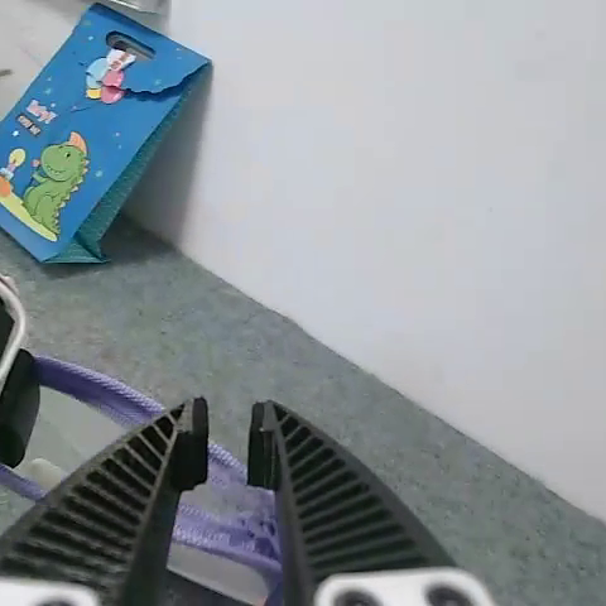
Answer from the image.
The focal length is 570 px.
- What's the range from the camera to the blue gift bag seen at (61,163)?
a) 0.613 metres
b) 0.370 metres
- a) 0.613 metres
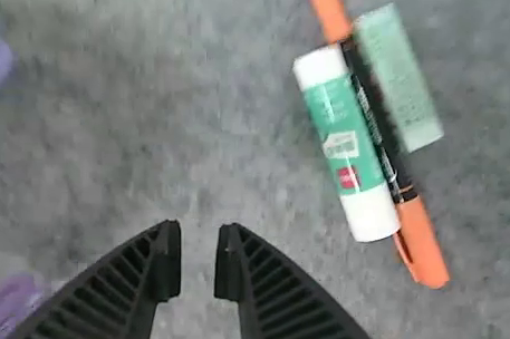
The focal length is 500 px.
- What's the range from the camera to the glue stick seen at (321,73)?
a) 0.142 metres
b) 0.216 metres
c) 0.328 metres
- b) 0.216 metres
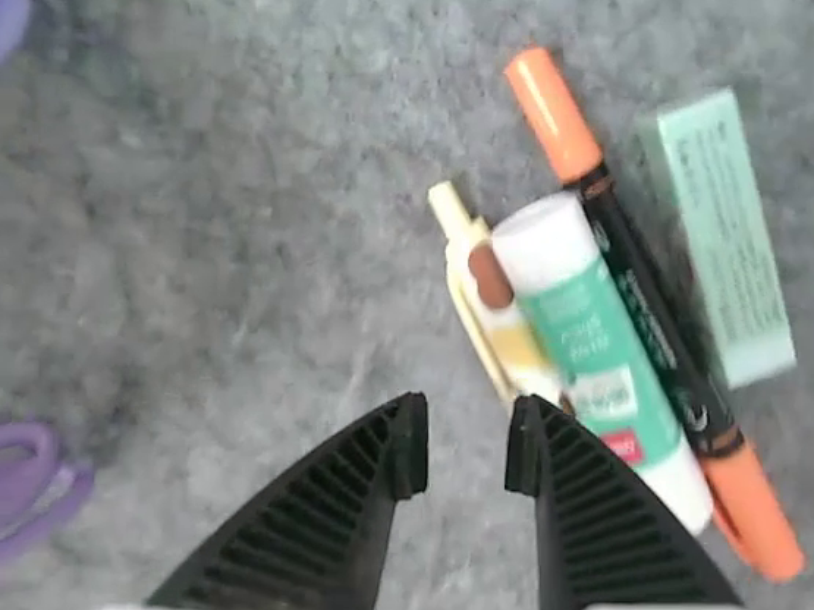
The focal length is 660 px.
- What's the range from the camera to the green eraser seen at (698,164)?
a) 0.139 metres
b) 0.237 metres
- a) 0.139 metres
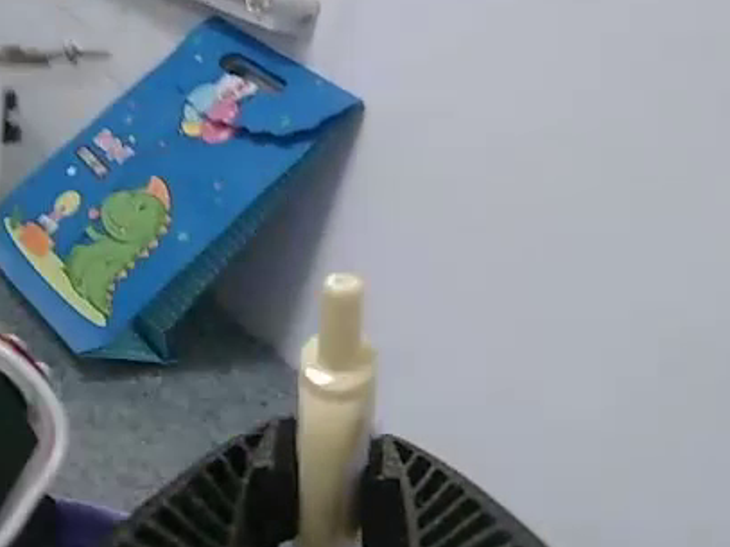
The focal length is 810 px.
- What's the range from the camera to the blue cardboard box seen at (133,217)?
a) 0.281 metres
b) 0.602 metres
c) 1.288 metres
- b) 0.602 metres
